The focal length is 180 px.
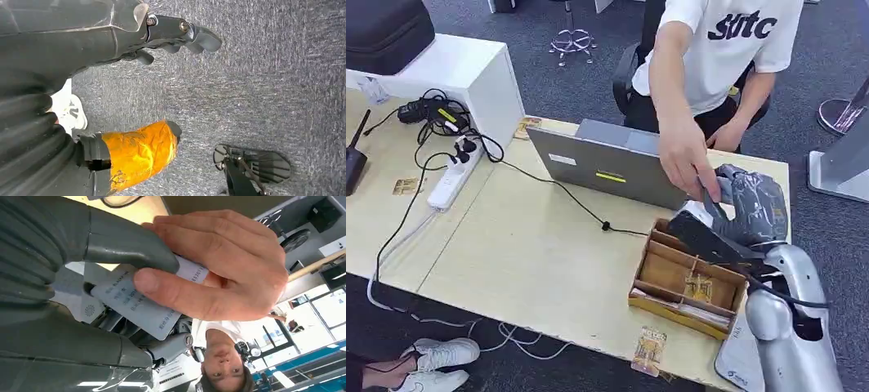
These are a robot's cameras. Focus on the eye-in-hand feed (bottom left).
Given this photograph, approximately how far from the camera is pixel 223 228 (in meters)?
0.12
